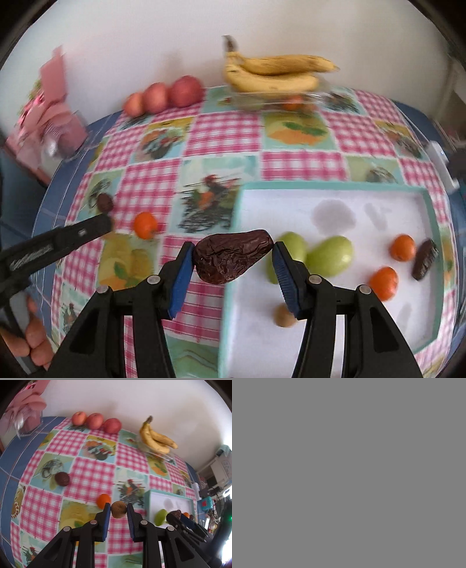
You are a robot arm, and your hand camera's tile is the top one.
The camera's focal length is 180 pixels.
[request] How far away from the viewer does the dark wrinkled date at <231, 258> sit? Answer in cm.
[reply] 10.3
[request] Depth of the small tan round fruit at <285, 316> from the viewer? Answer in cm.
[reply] 13.1
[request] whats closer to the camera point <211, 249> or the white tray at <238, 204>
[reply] point <211, 249>
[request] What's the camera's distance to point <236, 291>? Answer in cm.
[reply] 17.0
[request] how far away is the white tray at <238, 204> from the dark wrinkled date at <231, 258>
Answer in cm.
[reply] 9.2
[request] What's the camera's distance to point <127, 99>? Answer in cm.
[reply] 35.5
